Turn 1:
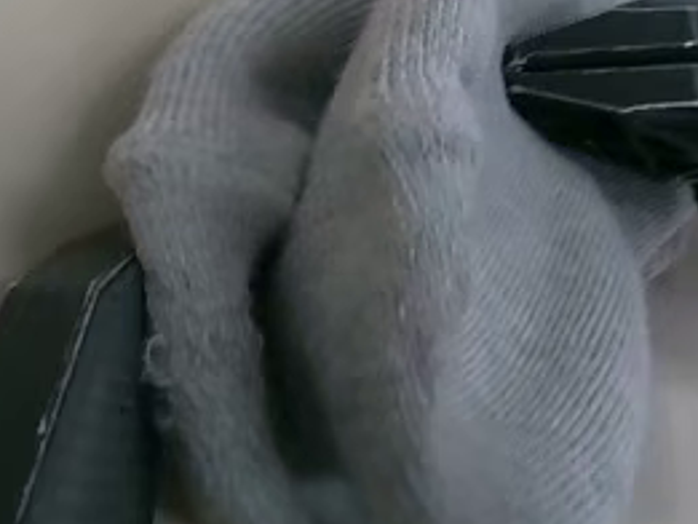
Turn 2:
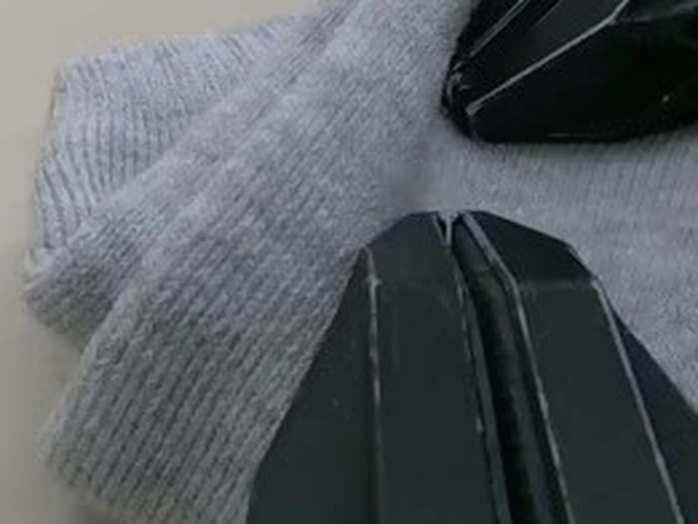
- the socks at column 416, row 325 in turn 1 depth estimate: 0.083 meters
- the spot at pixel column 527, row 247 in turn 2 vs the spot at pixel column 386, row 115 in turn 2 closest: the spot at pixel column 527, row 247 in turn 2
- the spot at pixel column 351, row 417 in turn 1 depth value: 0.084 meters
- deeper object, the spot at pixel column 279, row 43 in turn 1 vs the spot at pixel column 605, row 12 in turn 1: the spot at pixel column 605, row 12 in turn 1
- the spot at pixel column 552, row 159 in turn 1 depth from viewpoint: 0.139 meters
